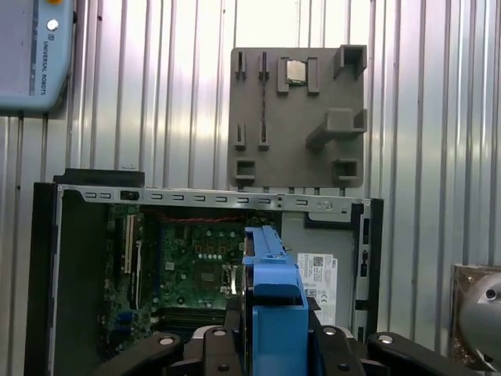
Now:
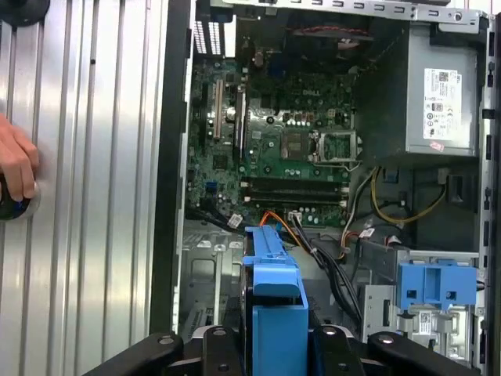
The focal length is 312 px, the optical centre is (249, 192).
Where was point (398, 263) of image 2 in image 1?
out of view
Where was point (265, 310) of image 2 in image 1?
moved
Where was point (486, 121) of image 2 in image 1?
[358, 313]
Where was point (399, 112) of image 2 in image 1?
hidden
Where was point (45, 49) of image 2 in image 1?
out of view
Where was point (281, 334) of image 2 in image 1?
moved
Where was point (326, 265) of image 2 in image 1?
out of view
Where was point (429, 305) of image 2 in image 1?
out of view
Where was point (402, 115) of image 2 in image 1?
hidden
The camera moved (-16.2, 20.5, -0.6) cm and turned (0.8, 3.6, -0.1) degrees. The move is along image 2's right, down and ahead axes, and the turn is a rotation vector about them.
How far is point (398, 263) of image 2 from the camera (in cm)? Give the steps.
Same point in image 1: out of view, so can't triangulate
Depth ≈ 32.6 cm
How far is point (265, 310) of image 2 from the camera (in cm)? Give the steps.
Same point in image 1: it moved, so can't triangulate
Depth ≈ 11.7 cm
